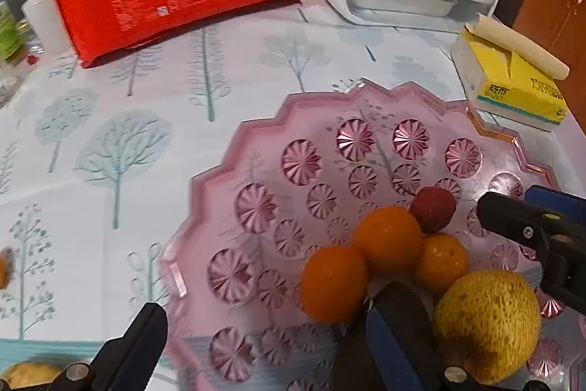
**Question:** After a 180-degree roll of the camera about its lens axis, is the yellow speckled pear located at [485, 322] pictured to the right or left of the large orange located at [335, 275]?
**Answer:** Left.

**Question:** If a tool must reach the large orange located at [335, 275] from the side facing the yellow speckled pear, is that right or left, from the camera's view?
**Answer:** Right.

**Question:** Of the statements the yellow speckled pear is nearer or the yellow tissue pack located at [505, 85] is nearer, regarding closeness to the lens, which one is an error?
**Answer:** The yellow tissue pack is nearer.

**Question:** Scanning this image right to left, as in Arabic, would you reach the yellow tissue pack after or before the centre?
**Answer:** Before.

